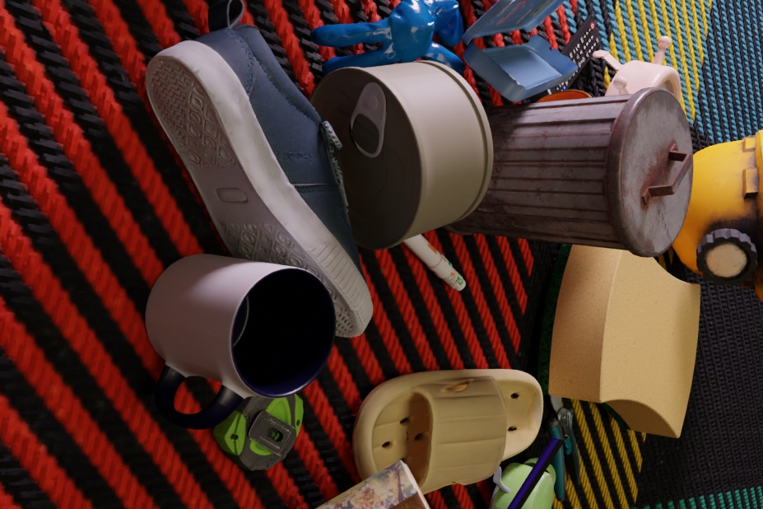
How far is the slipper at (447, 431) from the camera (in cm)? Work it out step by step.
Opposite edges: (352, 437), (541, 425)
Physical size parallel to the image plane ~ 17.3 cm
Apparent size = sqrt((541 - 352)**2 + (437 - 425)**2) = 189 px
Focal length ~ 760 px
Distance = focal length * physical size / apparent size = 760 * 17.3 / 189 = 69.6 cm
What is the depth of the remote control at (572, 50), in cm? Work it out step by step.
Opposite edges: (592, 16), (550, 99)
Physical size parallel to the image plane ~ 10.1 cm
Apparent size = sqrt((592 - 550)**2 + (99 - 16)**2) = 93 px
Distance = focal length * physical size / apparent size = 760 * 10.1 / 93 = 82.5 cm
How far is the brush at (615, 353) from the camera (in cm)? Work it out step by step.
Opposite edges: (654, 258), (622, 418)
Physical size parallel to the image plane ~ 19.0 cm
Apparent size = sqrt((654 - 622)**2 + (418 - 258)**2) = 163 px
Distance = focal length * physical size / apparent size = 760 * 19.0 / 163 = 88.6 cm
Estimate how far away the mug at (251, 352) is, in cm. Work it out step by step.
Opposite edges: (145, 329), (335, 329)
Physical size parallel to the image plane ~ 11.9 cm
Apparent size = 335 - 145 = 190 px
Distance = focal length * physical size / apparent size = 760 * 11.9 / 190 = 47.6 cm
